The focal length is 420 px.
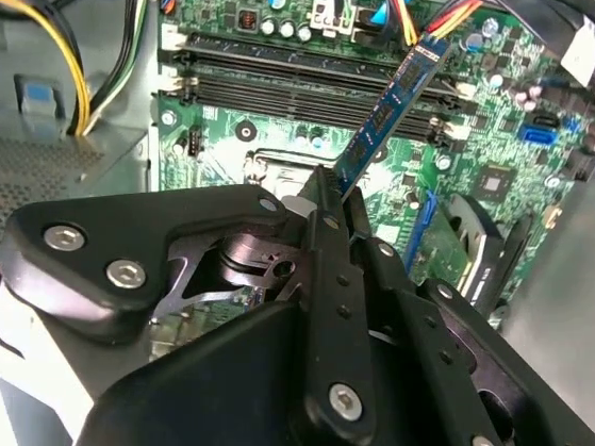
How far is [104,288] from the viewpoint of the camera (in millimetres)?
69

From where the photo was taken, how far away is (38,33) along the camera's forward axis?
8.88 inches

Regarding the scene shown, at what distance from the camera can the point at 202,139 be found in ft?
0.791

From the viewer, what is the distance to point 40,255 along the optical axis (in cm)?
6.8

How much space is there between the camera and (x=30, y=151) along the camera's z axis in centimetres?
20.6

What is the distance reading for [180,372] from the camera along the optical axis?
0.065 metres

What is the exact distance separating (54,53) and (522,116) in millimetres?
258

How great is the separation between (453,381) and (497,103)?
19.0 cm

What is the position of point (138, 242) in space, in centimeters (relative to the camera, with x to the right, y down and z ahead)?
(-3.1, 0.4, 8.2)

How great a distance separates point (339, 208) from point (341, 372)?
8.0cm

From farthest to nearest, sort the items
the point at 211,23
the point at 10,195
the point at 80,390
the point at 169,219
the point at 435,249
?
1. the point at 435,249
2. the point at 211,23
3. the point at 10,195
4. the point at 169,219
5. the point at 80,390

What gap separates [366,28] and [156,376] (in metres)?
0.183

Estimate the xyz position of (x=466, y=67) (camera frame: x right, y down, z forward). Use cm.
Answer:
(8.8, -8.0, 21.6)

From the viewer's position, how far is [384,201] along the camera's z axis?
10.14 inches

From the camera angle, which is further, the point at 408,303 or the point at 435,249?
the point at 435,249

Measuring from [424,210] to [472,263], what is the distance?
0.061 m

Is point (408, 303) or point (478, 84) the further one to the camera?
point (478, 84)

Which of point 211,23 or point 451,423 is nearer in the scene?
point 451,423

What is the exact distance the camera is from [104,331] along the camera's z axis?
0.070 meters

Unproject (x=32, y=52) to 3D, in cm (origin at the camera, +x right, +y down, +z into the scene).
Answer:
(-14.6, -9.4, 23.1)

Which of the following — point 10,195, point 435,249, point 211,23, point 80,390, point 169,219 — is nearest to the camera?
point 80,390

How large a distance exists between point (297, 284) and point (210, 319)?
0.750 ft

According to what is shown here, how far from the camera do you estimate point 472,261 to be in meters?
0.196
